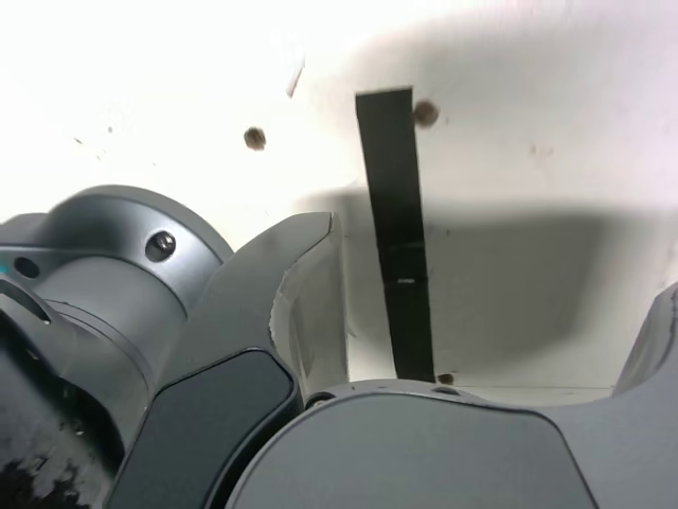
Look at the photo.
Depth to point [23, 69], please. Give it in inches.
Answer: Close to 6.2 inches.
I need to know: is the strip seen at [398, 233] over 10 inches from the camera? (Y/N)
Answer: N
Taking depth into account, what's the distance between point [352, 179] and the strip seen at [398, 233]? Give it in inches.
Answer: 1.2 inches or so.
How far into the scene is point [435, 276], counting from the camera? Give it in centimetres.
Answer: Roughly 18.0 centimetres.
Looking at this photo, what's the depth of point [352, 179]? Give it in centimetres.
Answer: The camera is 16.2 centimetres from point [352, 179].
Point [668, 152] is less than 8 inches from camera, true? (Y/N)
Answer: Y
